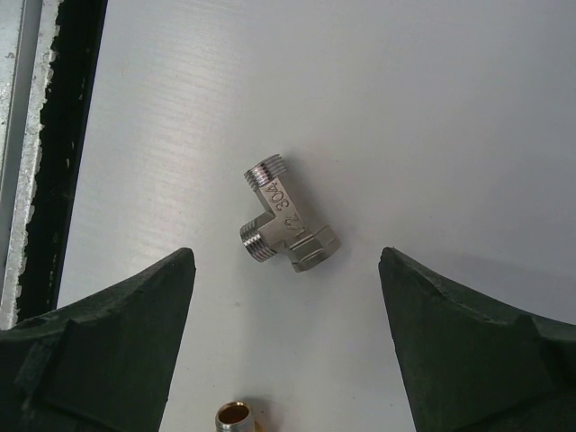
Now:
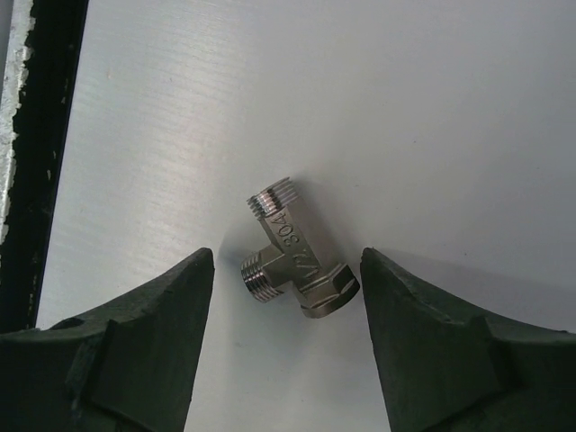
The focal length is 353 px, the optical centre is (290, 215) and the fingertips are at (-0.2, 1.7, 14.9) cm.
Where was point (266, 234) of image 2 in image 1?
[261, 202]
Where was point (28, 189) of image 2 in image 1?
[51, 175]
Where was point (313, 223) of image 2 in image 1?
[300, 191]
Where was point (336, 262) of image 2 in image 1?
[320, 222]
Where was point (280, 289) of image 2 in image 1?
[274, 248]
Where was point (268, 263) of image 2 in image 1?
[263, 226]
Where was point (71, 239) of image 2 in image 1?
[89, 217]
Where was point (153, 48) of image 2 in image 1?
[161, 49]
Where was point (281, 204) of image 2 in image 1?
[272, 175]
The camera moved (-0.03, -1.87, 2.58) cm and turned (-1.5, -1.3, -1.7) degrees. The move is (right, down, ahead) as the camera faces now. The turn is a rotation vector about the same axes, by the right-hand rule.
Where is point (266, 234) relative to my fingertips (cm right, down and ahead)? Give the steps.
In image 1: (261, 202)
Lens distortion: small
With the camera's turn undone = (261, 202) rotated by (1.5, 1.3, 1.7) degrees = (270, 192)
Parallax in y = 192 - 234 = -42 px
Pixels from centre = 192 - 215 = -23 px
Depth = (focal length · move down - pixels from centre · move ahead) / parallax = (353 · (-1.87) - (-23) · 2.58) / (-42) = (-660.11 - (-59.34)) / (-42) = -600.77 / (-42) = 14.3 cm
Right of the camera = (x - centre x) · depth / focal length = (266 - 290) · 14.3 / 353 = -1.0 cm
Down from the camera = (y - centre y) · depth / focal length = (234 - 215) · 14.3 / 353 = 0.8 cm
Offset = (right, down, depth) - fingertips = (-1.0, 0.8, 14.3) - (-0.2, 1.7, 14.9) = (-0.8, -0.9, -0.6) cm
Would closing now pinch that exact spot? maybe
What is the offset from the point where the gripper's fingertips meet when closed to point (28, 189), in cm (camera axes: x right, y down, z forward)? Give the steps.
In image 1: (51, 175)
Lens distortion: small
With the camera's turn undone = (51, 175) rotated by (1.5, 1.3, 1.7) degrees = (63, 159)
Parallax in x = 63 - 28 = 35 px
Pixels from centre = 63 - 290 = -227 px
Depth = (focal length · move right - pixels from centre · move ahead) / parallax = (353 · (-0.03) - (-227) · 2.58) / 35 = (-10.59 - (-585.66)) / 35 = 575.07 / 35 = 16.4 cm
Right of the camera ≈ -12.4 cm
Down from the camera ≈ -1.2 cm
Offset = (right, down, depth) - fingertips = (-12.4, -1.2, 16.4) - (-0.2, 1.7, 14.9) = (-12.2, -2.9, 1.5) cm
Would closing now pinch that exact spot? no
